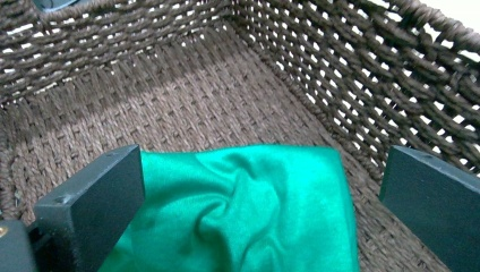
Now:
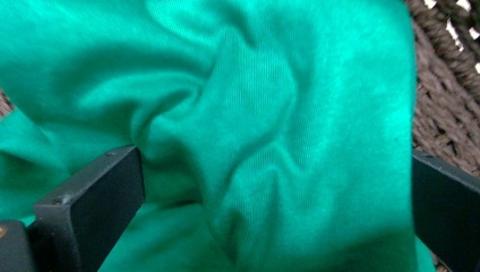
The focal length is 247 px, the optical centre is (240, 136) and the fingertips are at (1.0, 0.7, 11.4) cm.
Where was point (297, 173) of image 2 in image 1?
[283, 251]
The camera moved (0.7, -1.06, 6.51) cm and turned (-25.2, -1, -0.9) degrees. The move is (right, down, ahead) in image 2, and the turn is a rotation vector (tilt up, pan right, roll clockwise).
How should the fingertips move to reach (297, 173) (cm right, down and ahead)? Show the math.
Same point in image 1: (283, 251)
Lens distortion: small
Without the rotation = (283, 251) rotated by (25.2, 1, 0.9) degrees = (282, 136)
Disparity in y = 136 - 173 = -37 px
Pixels from centre = 136 - 136 = 0 px
Depth = (focal length * move down - pixels from centre * move ahead) / disparity = (247 * (-1.06) - 0 * 6.51) / (-37) = (-261.82 - 0) / (-37) = -261.82 / (-37) = 7.1 cm
Right of the camera = (x - centre x) * depth / focal length = (297 - 240) * 7.1 / 247 = 1.6 cm
Down from the camera = (y - centre y) * depth / focal length = (173 - 136) * 7.1 / 247 = 1.1 cm
Offset = (right, down, depth) - fingertips = (1.6, 1.1, 7.1) - (1.0, 0.7, 11.4) = (0.6, 0.4, -4.3) cm
Between the fingers? maybe
